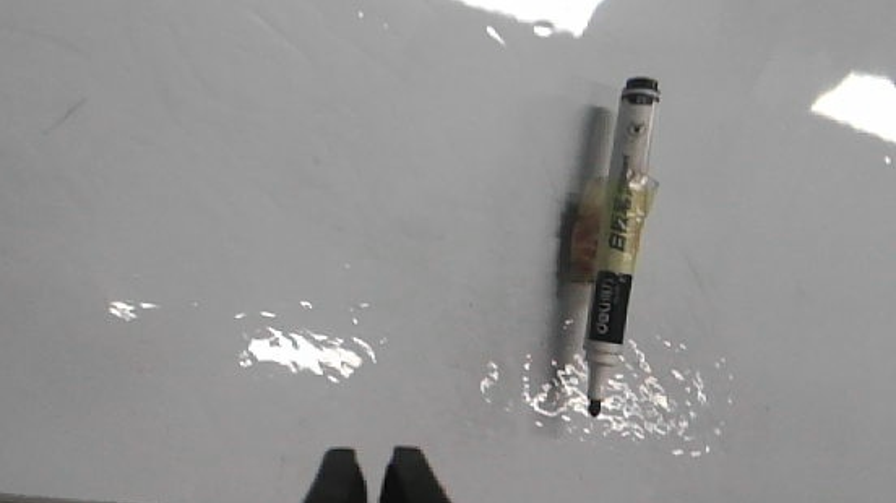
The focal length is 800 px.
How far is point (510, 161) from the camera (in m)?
0.322
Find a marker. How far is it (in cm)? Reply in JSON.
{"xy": [630, 189], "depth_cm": 31.5}
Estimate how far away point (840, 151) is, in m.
0.380
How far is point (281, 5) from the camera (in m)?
0.286
